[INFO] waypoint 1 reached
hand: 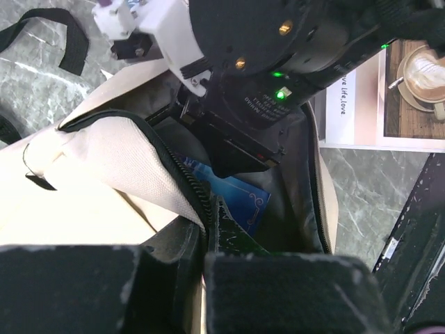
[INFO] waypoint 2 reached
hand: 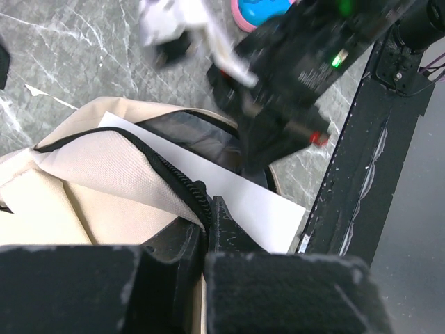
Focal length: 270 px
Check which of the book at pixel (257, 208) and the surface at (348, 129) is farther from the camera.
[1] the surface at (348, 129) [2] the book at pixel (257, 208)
[1] the surface at (348, 129)
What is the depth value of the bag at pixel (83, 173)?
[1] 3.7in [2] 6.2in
[2] 6.2in
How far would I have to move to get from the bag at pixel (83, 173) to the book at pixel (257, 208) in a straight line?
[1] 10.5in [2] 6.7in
[2] 6.7in
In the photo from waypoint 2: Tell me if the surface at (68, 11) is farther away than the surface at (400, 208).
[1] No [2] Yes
[1] No
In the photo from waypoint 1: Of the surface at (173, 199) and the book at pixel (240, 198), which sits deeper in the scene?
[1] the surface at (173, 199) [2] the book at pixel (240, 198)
[2] the book at pixel (240, 198)
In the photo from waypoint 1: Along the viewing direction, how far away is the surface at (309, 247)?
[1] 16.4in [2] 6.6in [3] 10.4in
[3] 10.4in
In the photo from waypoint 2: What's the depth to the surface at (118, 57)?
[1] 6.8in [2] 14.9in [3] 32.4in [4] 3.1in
[2] 14.9in
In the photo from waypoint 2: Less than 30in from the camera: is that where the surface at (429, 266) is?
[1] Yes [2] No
[1] Yes
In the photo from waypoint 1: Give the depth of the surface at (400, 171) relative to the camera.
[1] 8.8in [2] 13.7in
[2] 13.7in
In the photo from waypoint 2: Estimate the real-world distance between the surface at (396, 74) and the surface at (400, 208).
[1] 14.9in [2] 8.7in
[2] 8.7in
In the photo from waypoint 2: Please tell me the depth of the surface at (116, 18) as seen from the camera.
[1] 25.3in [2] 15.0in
[2] 15.0in
